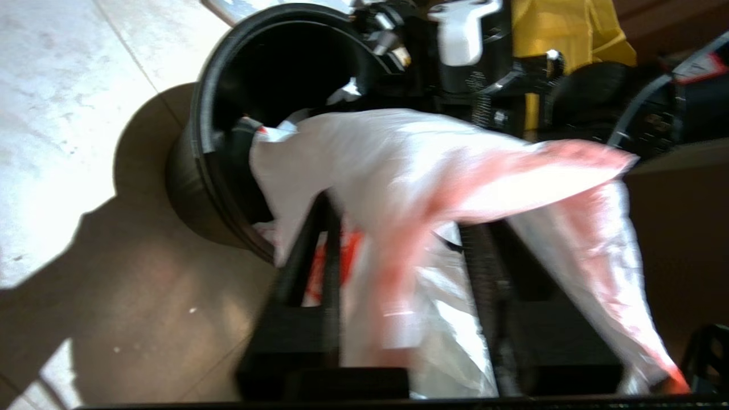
Can you tell how far point <99, 216> is from the camera? Tell me briefly. About 451 millimeters.
When you look at this picture and think about how far things are from the camera, which would you say is nearer, point <214, 152> or point <146, 347>? Tell me briefly. The closer one is point <214, 152>.
What is the depth value of point <246, 36>? Tell me briefly. Estimated at 219 millimeters.
